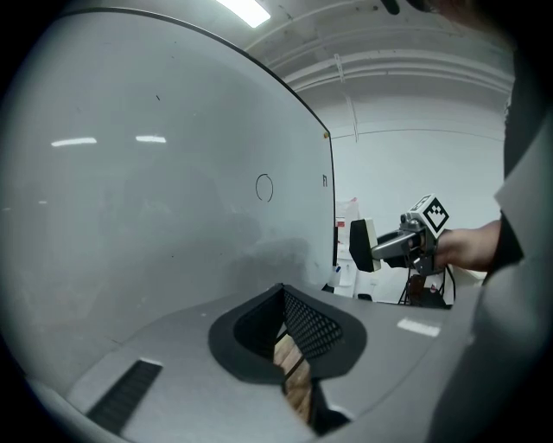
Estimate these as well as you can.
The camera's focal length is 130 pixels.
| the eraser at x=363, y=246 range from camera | 23.9 cm |
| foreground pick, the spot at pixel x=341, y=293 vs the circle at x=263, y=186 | The circle at x=263, y=186 |
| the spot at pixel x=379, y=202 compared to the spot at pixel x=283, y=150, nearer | The spot at pixel x=283, y=150 |
